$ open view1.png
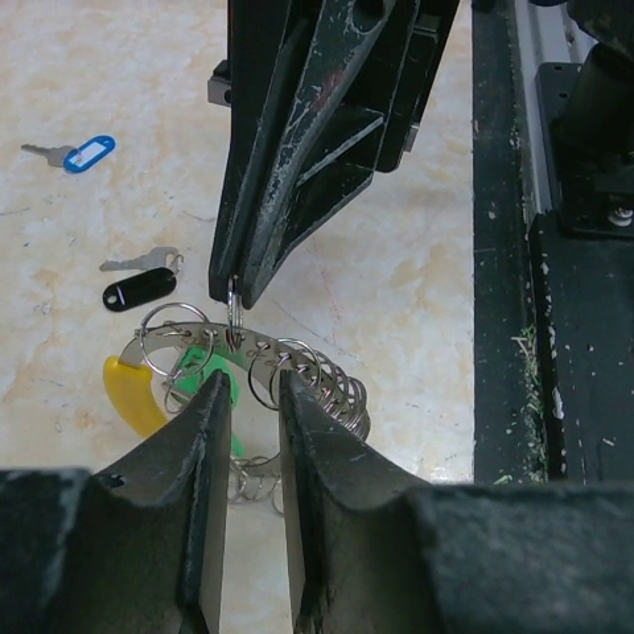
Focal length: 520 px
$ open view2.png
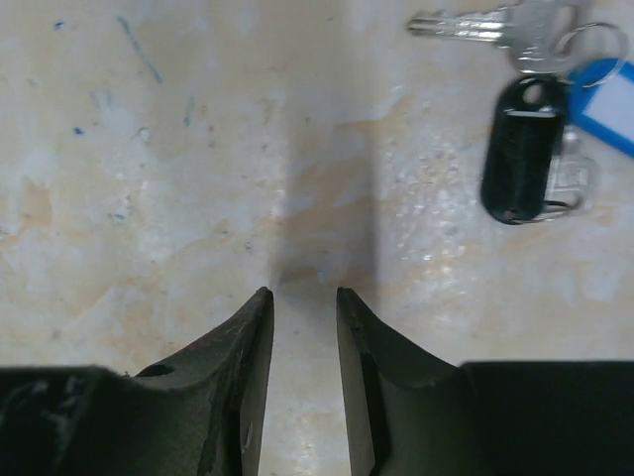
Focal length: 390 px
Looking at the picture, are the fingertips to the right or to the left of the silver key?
Left
